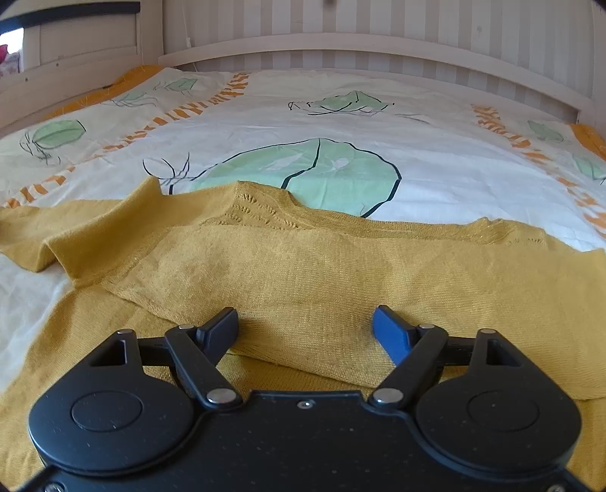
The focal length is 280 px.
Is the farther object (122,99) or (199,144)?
(122,99)

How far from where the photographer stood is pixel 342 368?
111 mm

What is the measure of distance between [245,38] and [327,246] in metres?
1.056

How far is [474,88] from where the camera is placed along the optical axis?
2.451 feet

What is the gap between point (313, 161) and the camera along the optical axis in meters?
0.327

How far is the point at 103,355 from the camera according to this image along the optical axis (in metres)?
0.067

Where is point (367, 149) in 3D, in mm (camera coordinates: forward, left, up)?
(357, -83, 132)

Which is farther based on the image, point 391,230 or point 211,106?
point 211,106

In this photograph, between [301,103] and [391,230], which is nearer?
[391,230]

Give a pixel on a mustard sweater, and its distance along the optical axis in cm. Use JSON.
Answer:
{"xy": [311, 273], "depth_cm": 15.7}

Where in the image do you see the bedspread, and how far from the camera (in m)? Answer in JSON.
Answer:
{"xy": [436, 178], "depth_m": 0.279}

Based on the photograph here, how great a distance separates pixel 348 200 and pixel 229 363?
0.166m

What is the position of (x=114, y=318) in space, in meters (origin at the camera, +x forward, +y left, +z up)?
(0.132, 0.111, -0.041)

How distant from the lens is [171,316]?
0.440ft

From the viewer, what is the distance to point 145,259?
16.9 centimetres

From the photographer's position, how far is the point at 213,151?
1.249 feet

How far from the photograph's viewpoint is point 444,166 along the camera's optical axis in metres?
0.308

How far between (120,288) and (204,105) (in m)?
0.702

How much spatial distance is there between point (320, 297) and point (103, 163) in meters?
0.434
